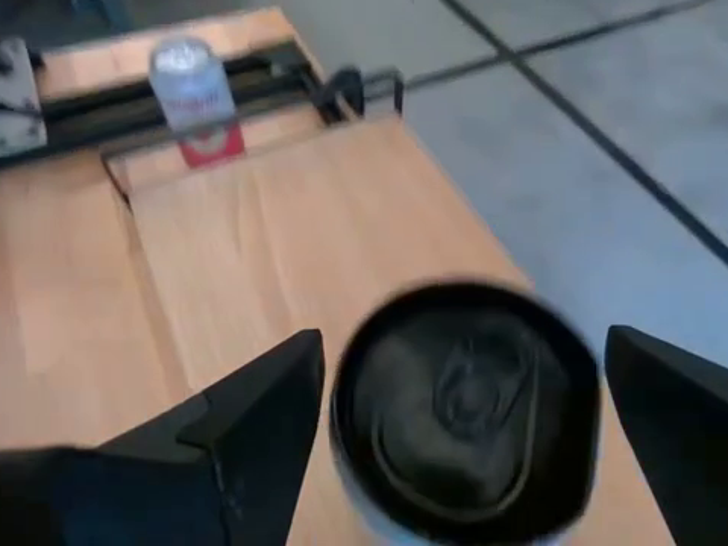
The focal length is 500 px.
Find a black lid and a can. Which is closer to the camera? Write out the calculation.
Black lid: at (466, 401), depth ≈ 9.5 cm
Can: at (190, 81), depth ≈ 43.4 cm
Comparison: 9.5 < 43.4
Answer: black lid
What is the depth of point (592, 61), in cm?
200.7
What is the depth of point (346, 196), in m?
0.328
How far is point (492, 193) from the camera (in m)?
1.556
